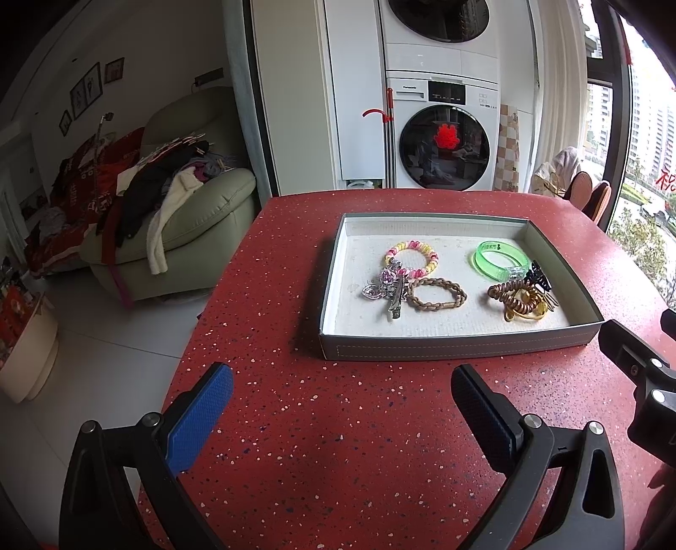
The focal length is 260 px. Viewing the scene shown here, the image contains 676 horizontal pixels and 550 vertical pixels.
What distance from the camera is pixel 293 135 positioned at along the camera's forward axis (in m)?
0.93

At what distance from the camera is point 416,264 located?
30.5 centimetres

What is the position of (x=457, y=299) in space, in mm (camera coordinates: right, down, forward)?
(118, 11, 245)

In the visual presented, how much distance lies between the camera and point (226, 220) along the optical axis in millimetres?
883

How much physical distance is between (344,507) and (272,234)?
1.262 feet

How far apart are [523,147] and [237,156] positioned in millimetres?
1645

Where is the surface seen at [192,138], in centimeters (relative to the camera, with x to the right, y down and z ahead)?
(-70.5, -71.6, 93.7)

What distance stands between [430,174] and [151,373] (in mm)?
1644

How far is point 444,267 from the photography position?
0.29 metres

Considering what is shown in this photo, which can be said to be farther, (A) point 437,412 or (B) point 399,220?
(B) point 399,220

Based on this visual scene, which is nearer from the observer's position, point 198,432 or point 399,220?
point 198,432

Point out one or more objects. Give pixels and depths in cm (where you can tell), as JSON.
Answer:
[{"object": "pink-yellow bead bracelet", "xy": [411, 257]}, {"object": "grey tray", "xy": [461, 350], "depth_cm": 19.4}, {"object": "brown braided bracelet", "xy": [438, 296]}, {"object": "green bangle", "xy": [501, 259]}, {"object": "yellow ring", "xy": [540, 308]}, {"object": "green sofa", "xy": [186, 228], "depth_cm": 82.8}]

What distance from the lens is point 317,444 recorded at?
0.17m

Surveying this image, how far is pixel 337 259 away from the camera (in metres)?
0.29

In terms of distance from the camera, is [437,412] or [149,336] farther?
[149,336]

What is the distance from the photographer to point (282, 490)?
139 mm

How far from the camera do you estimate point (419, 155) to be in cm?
117.2

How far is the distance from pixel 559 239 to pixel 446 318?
1.066 feet
